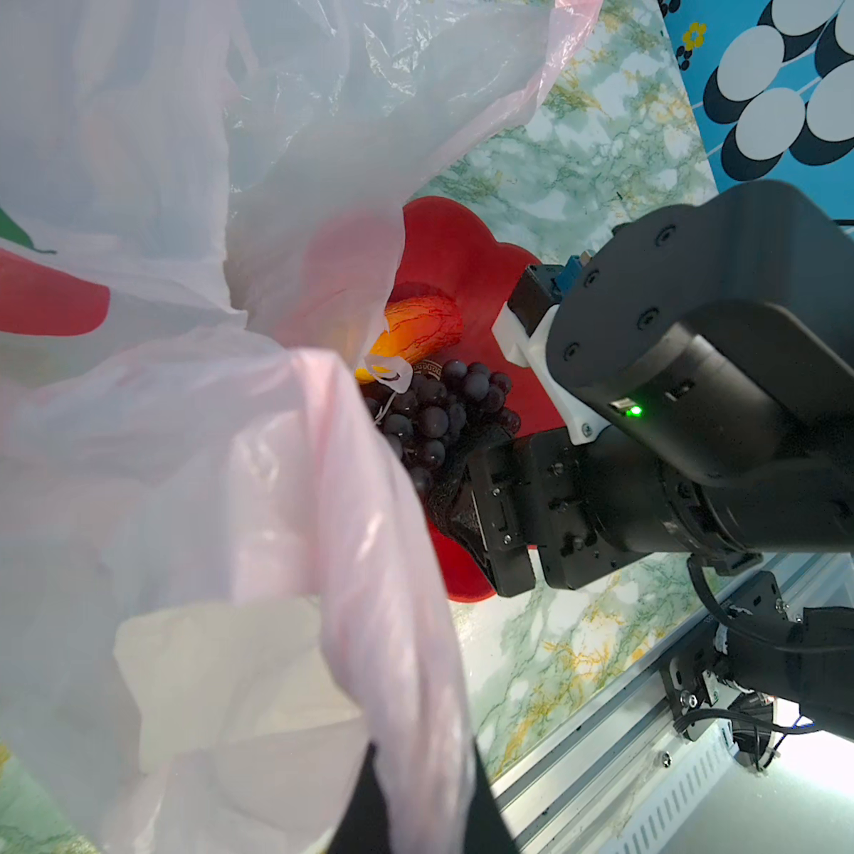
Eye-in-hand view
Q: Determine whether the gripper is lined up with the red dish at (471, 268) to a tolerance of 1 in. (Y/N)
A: N
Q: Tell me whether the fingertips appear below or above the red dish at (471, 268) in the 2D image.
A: below
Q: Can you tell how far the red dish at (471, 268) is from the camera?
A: 14.6 in
